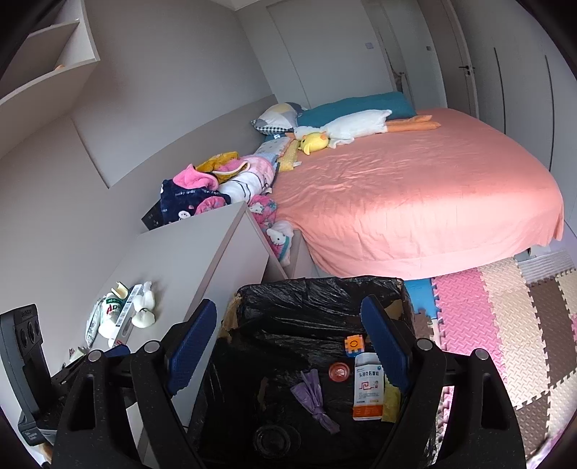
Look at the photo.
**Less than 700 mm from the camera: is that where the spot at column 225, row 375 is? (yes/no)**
yes

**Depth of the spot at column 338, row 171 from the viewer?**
1113 mm

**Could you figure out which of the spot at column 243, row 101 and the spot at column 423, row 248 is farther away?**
the spot at column 243, row 101

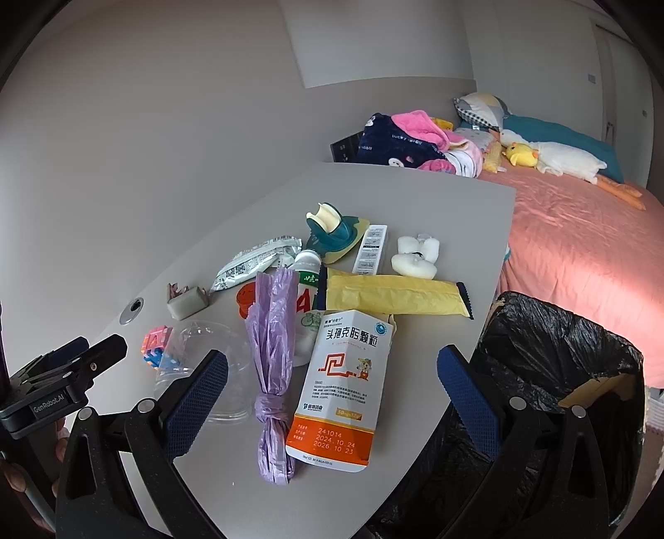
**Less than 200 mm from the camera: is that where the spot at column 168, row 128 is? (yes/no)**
no

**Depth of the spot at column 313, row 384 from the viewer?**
178 mm

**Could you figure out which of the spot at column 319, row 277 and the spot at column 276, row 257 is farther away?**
the spot at column 276, row 257

